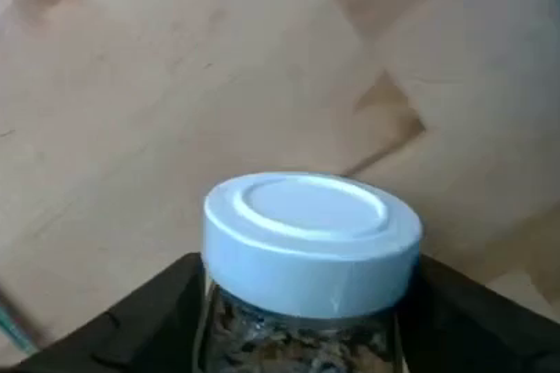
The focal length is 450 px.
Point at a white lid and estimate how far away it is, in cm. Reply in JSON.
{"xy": [311, 236], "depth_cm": 8.3}
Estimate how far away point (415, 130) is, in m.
0.106
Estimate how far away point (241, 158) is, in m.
0.116
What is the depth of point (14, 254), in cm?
14.0
